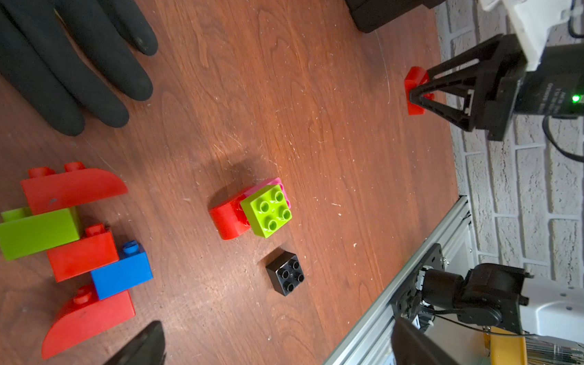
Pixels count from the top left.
<question>In terms of distance from the camera, does the surface at x=173, y=148 exceed the red brick at x=411, y=105? (Y/N)</question>
<answer>N.</answer>
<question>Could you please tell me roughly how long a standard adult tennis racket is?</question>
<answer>A standard adult tennis racket is about 27 inches, or 69 centimetres, long.</answer>
<question>Compute the depth of the surface at x=225, y=200 in camera coordinates. Report lengths in cm.</question>
<answer>Approximately 22.5 centimetres.</answer>
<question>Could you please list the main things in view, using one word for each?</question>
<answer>Bricks, glove, table, gripper, wall</answer>
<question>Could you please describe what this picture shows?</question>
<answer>Colourful toy building bricks lie on a brown wood-grain surface near a black-gloved hand, while a robotic gripper holds a red piece beside a white brick-patterned wall.</answer>
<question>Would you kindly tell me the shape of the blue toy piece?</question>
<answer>Rectangular block with a stud</answer>
<question>I need to know: is the surface at x=554, y=343 nearer the camera than the surface at x=160, y=188 is? (Y/N)</question>
<answer>N.</answer>
